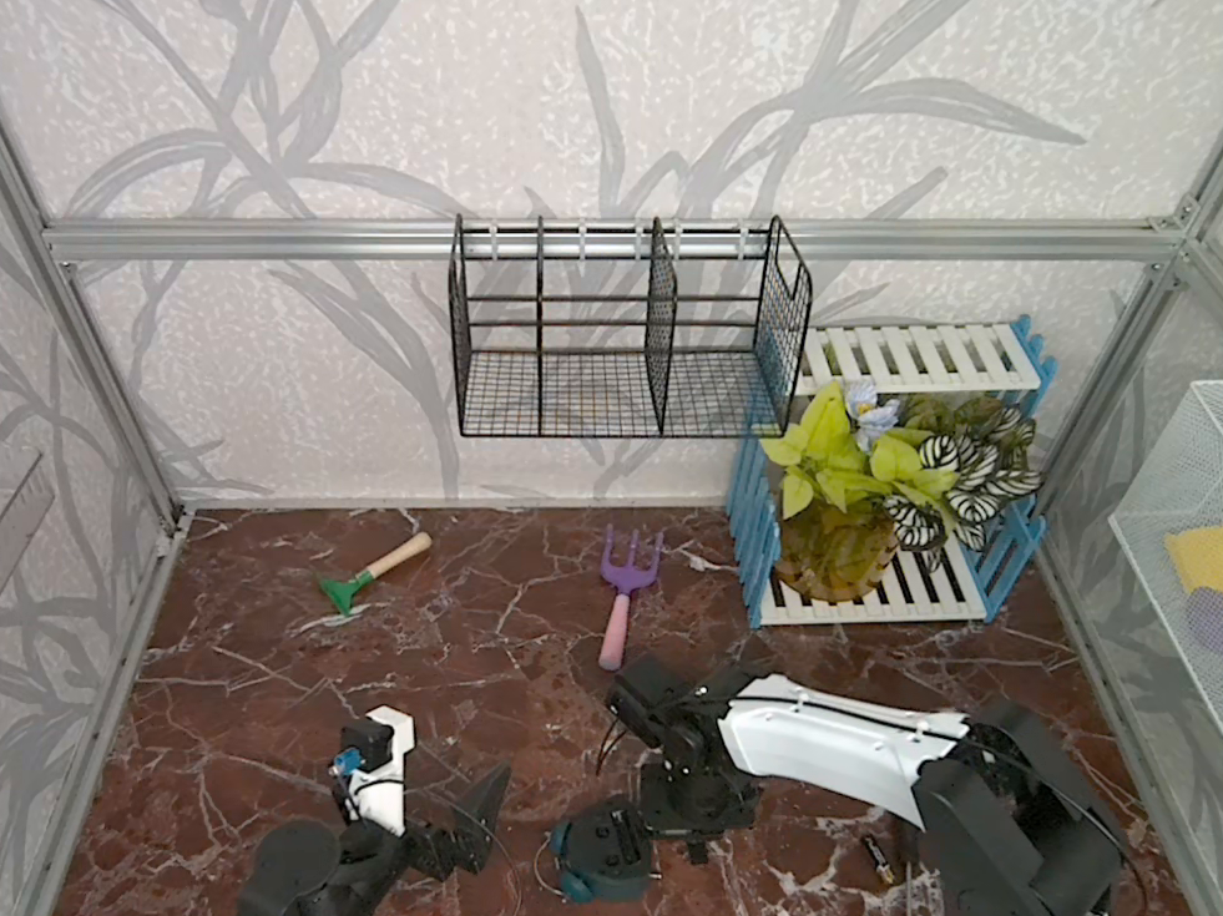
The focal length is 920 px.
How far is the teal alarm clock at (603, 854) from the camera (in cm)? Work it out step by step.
Edges: (551, 854), (655, 854)
Actual span ≈ 10.0 cm
Apparent span = 655 − 551 = 104 px
Distance from the camera = focal length × actual span ÷ apparent span = 920 × 10.0 ÷ 104 = 88.5 cm
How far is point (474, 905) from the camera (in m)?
0.893
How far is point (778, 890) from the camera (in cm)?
89.8
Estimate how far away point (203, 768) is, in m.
0.988
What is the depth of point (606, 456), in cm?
121.8
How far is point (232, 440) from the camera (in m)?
1.191
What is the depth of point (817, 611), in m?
1.099
